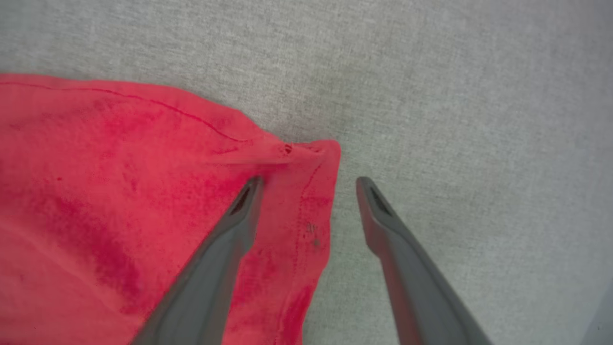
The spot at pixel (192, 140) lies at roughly 4 inches from the camera.
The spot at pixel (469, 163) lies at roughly 5 inches from the camera.
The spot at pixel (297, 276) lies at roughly 5 inches from the camera.
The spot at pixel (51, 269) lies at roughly 4 inches from the camera.
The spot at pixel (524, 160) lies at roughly 6 inches from the camera.
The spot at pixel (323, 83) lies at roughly 5 inches from the camera.
